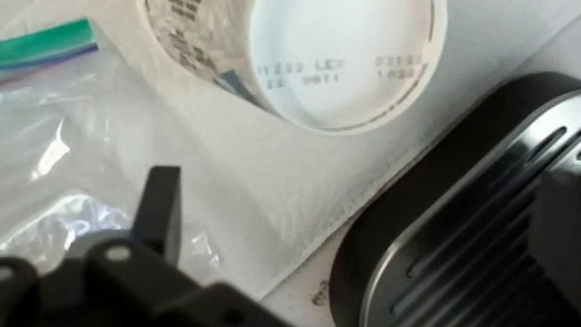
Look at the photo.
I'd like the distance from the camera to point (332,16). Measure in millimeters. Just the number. 180
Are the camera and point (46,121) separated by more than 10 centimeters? yes
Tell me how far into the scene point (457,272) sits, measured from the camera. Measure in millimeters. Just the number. 349
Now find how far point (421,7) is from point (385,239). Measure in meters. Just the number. 0.171
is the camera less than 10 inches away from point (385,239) no
